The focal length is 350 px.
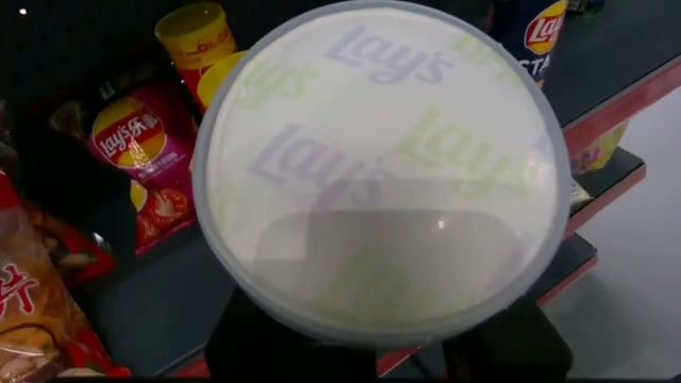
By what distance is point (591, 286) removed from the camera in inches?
46.97

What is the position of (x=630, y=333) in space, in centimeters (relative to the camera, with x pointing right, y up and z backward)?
(94.5, -44.8, -111.2)

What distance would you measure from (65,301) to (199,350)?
149 mm

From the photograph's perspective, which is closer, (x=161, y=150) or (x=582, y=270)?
(x=161, y=150)

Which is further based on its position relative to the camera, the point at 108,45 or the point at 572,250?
the point at 572,250

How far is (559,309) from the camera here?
3.840 feet

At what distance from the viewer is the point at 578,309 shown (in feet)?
3.817

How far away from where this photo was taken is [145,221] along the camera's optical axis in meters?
0.416

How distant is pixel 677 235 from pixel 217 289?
1.640 meters

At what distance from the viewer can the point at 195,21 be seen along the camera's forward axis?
1.106 ft

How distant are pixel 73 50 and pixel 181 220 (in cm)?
22.5

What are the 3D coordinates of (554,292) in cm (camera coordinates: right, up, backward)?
(70.6, -31.6, -112.5)

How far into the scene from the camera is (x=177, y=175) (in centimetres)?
40.3

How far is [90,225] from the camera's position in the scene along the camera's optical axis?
1.507 ft

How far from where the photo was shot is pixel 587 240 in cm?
127.8

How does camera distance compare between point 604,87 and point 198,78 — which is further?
point 604,87

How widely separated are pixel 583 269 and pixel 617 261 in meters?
0.189

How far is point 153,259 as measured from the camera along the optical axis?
1.383ft

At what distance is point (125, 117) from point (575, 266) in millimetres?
1329

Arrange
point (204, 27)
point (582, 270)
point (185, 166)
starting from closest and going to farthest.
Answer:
1. point (204, 27)
2. point (185, 166)
3. point (582, 270)

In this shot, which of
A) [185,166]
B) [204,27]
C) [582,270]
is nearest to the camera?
[204,27]

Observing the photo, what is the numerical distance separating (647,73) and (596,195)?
468mm

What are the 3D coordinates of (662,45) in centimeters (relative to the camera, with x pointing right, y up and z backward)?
(47.3, 22.0, -50.4)
